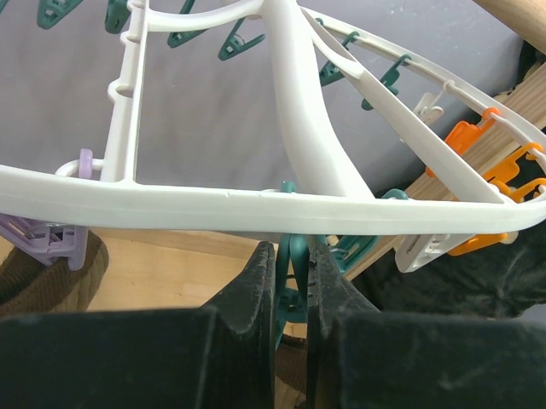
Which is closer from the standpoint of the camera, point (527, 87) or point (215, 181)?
point (527, 87)

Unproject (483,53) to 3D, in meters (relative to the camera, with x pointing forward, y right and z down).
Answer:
(0.628, 0.373, -0.269)

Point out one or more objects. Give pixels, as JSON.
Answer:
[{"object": "purple clip", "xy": [37, 239]}, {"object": "orange clips", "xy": [463, 137]}]

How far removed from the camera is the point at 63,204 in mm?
97

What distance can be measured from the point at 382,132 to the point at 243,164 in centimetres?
29.2

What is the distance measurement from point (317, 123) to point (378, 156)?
0.689 metres

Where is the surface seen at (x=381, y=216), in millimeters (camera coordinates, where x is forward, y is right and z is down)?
(126, 38, 4)

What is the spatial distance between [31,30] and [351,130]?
520 mm

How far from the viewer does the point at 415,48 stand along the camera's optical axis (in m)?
0.589

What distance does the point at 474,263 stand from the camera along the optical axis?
0.627 meters

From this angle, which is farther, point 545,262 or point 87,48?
point 545,262

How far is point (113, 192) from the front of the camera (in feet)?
0.323

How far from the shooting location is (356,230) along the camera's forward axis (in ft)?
0.414

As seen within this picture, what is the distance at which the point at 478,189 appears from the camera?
0.167m

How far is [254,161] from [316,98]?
0.552m

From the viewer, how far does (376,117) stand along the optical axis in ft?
2.314

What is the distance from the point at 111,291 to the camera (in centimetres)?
55.4

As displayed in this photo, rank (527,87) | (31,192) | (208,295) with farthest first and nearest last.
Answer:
(208,295) > (527,87) > (31,192)
